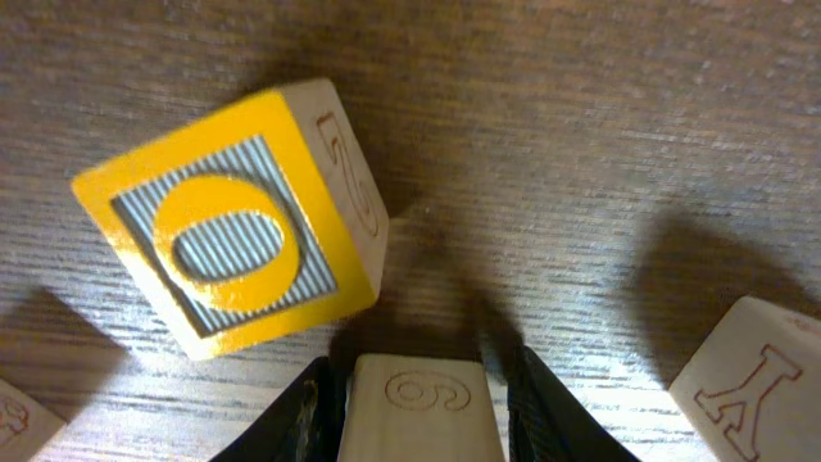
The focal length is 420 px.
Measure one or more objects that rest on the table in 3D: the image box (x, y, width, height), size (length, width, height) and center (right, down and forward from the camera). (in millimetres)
- yellow letter block: [72, 80, 315, 279], [31, 29, 31], [-22, -4, 68] mm

